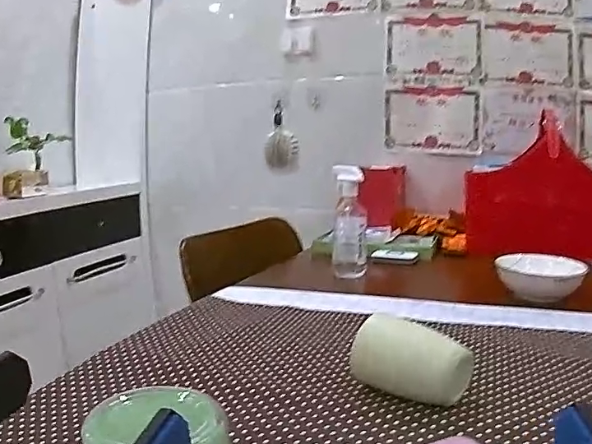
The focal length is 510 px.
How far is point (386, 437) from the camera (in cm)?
43.4
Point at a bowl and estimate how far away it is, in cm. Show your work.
Pixel: (540, 279)
Edge pixels: (497, 273), (581, 284)
Apparent size = √((581 - 497)² + (284 - 273)²) = 85 px
Real size ≈ 14.8 cm
Distance from the camera = focal length · real size / apparent size = 510 · 14.8 / 85 = 88.8 cm
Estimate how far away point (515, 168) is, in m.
1.158
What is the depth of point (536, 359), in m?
0.596
